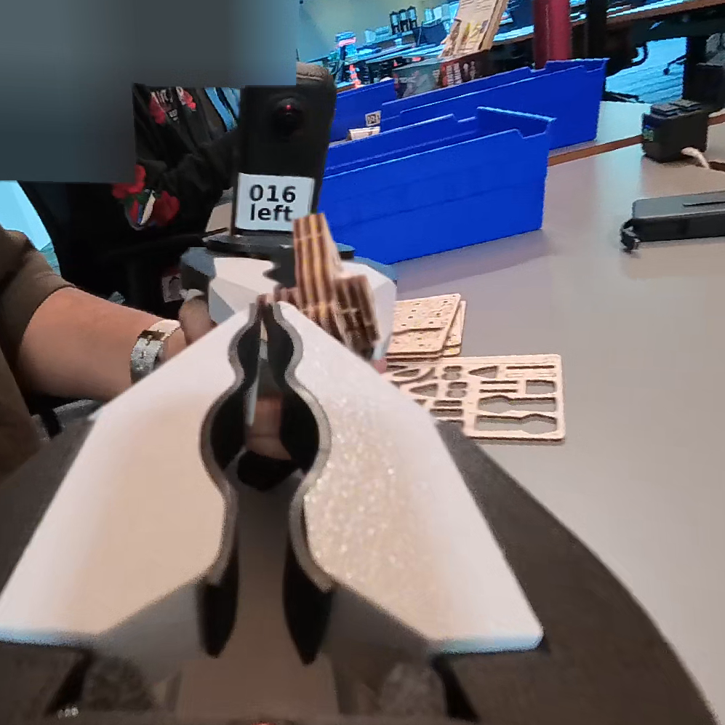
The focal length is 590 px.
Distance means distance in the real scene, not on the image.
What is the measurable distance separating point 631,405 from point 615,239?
0.265 m

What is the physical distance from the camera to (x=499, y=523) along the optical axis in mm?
81

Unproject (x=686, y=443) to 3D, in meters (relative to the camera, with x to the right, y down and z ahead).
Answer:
(0.148, 0.038, 0.306)

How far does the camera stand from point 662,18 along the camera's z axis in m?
2.806

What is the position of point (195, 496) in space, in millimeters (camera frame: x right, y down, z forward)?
(-23, 18, 78)

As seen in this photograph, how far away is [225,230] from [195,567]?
2.852 ft

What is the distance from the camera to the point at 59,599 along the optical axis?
0.205ft

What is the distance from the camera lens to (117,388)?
37.5cm

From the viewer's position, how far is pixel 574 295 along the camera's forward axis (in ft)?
1.558

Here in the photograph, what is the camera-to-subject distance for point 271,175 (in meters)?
0.290

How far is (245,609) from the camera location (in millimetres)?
249

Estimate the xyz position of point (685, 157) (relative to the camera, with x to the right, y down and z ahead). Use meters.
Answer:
(0.361, -0.237, 0.749)

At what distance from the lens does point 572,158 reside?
86.7 centimetres

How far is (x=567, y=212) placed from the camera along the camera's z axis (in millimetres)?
653
